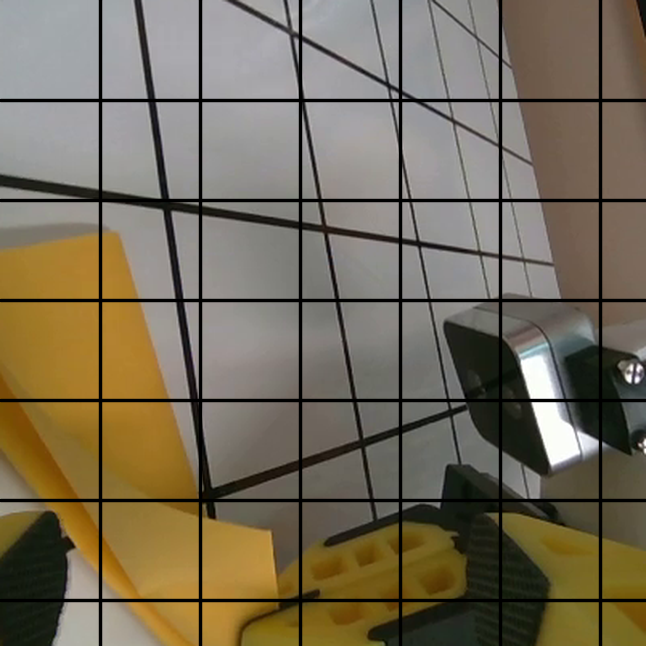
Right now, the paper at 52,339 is 10.4 cm from the gripper tips.
